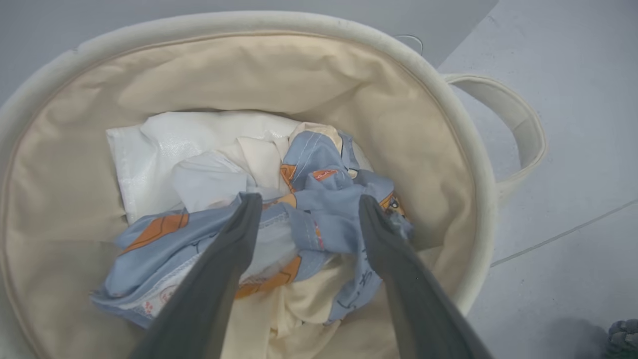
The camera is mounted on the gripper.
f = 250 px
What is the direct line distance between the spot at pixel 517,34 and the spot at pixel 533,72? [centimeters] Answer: 9.9 cm
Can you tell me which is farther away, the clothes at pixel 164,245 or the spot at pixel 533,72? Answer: the spot at pixel 533,72
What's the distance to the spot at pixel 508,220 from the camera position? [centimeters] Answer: 38.2 cm
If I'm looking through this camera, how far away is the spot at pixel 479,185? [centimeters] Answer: 15.1 cm
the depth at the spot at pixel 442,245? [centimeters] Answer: 17.7 cm
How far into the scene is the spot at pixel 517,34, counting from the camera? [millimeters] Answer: 505 mm
